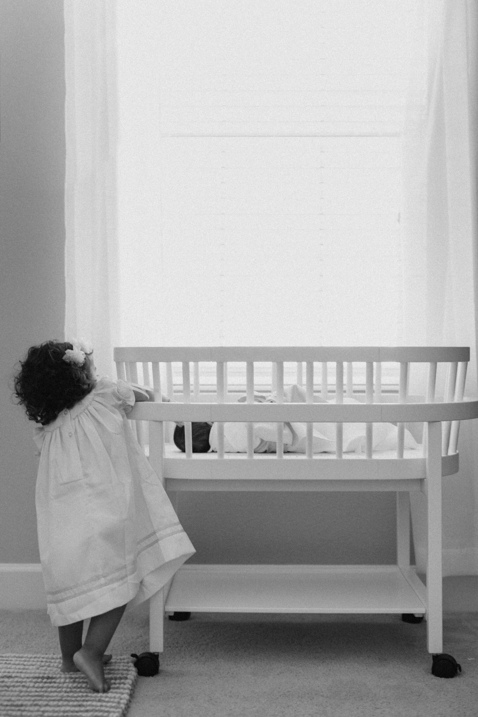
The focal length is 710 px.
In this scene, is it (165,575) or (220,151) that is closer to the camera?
(165,575)

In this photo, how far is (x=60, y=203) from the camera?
79.4 inches

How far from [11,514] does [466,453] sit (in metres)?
1.29

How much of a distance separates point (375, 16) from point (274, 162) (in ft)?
1.67

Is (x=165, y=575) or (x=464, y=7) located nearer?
(x=165, y=575)

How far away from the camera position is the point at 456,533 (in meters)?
1.88

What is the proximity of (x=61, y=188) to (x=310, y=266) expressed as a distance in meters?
0.75

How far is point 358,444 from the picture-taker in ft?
5.20

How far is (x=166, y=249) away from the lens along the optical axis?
82.2 inches

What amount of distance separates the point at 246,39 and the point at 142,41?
0.33m

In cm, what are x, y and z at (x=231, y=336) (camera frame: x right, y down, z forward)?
(-2, -6, 207)

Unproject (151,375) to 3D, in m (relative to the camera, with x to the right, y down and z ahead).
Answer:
(-0.27, 0.05, 2.16)

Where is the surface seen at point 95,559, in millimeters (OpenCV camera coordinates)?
(-280, 392, 1377)

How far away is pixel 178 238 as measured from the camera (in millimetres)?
2086

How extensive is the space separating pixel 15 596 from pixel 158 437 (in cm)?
87

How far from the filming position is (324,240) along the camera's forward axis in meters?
2.08

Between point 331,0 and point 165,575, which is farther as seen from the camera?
point 331,0

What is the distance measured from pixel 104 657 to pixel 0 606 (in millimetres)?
636

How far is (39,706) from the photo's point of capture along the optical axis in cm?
131

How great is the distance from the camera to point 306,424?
57.4 inches

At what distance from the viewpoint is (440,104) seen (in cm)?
188
